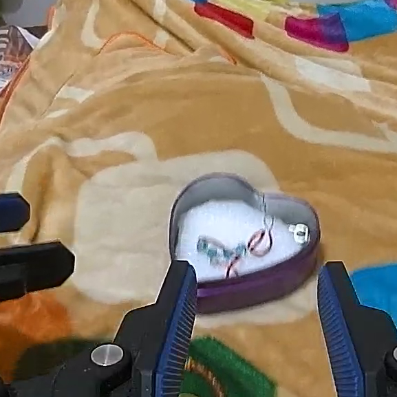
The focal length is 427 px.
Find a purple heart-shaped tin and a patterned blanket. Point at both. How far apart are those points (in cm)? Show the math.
Purple heart-shaped tin: pixel (297, 271), depth ≈ 25.7 cm
Patterned blanket: pixel (334, 129), depth ≈ 38.3 cm
Offset in the image plane ≈ 11.1 cm
Depth offset = 38.3 − 25.7 = 12.6 cm
Straight-line distance = √(offset in the image plane² + depth offset²) = √(11.1² + 12.6²) = 16.8 cm
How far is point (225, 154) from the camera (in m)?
0.355
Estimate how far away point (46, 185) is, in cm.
33.7
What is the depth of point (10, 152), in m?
0.401
